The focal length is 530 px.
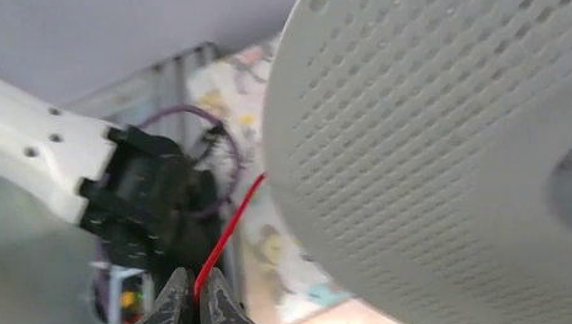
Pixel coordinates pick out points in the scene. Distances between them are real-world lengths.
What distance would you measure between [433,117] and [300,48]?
3.5 cm

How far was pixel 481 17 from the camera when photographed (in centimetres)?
11.2

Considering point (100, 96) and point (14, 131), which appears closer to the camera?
point (14, 131)

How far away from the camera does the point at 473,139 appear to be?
13.3cm

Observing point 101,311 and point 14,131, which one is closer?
point 14,131

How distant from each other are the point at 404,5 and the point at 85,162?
28.9 cm

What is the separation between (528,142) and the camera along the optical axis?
131 millimetres

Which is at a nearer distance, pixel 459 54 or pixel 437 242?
pixel 459 54

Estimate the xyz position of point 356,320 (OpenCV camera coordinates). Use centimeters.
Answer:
(5.2, 11.9, 39.9)

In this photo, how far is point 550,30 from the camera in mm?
112

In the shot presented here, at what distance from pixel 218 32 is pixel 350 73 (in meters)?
0.574

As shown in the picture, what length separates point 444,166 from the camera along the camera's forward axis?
0.460 feet

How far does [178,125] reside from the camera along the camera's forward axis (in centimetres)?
59.9

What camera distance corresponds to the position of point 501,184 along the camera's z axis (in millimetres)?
142

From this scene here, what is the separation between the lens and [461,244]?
0.162 metres

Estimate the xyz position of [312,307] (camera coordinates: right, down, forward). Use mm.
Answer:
(20, 113, 414)

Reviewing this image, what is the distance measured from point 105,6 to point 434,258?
55.6cm
